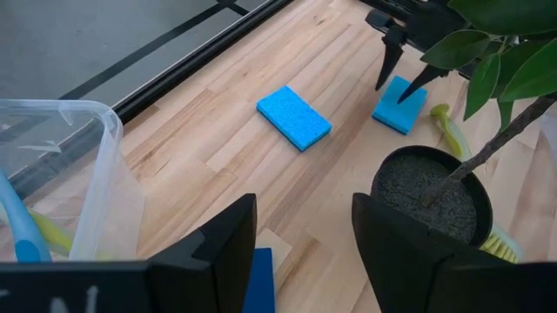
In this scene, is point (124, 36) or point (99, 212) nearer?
point (99, 212)

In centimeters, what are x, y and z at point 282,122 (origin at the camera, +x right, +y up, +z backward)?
(0.2, 5.4, -41.6)

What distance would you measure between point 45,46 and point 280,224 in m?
1.937

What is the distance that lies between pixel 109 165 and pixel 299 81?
34.5 cm

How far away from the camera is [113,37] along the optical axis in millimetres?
1670

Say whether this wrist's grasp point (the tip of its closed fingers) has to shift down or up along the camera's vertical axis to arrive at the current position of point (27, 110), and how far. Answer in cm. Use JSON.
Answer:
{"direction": "up", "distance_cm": 5.9}

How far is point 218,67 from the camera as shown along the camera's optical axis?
479mm

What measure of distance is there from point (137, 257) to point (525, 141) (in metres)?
0.609

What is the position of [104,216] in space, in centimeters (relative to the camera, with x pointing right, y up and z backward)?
(-12.4, -4.1, -19.7)

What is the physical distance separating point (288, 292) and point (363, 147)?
23.2 centimetres

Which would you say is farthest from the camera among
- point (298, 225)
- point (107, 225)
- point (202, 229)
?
point (298, 225)

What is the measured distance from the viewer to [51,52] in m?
1.554

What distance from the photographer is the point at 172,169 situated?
1.230ft

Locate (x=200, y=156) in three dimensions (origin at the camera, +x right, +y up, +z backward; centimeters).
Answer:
(-11.1, 0.3, -38.9)

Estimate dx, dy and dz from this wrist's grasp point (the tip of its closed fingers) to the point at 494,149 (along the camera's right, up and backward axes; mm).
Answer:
(149, 26, -98)

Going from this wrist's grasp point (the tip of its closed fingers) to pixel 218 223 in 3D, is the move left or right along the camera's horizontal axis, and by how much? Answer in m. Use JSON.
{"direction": "left", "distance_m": 0.027}

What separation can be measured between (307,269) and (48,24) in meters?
2.153

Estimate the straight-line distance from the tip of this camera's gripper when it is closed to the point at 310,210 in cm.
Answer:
26.3

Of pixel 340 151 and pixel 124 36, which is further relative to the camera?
pixel 124 36

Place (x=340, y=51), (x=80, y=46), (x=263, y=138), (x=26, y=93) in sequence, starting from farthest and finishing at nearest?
(x=80, y=46)
(x=26, y=93)
(x=340, y=51)
(x=263, y=138)

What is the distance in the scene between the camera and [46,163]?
0.931 ft

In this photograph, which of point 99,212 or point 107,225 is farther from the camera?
point 107,225

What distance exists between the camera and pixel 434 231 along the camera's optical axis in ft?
0.237

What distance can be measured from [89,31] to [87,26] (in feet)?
0.167

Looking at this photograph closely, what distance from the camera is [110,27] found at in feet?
5.611

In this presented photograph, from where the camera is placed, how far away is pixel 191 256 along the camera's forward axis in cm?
6.1

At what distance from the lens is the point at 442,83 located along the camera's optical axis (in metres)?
0.517
